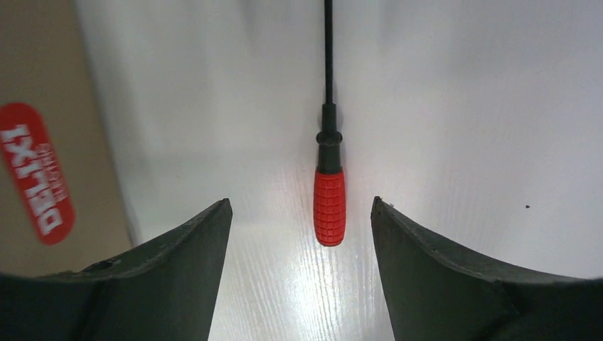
| fingertip-to-thin black shaft at (x=329, y=72) distance | 8.0 cm |
| the red gridded handle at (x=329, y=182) left or right of hand | right |
| required lateral move for the red oval sticker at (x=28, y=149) | left |
| distance camera to the red gridded handle | 19.4 cm |
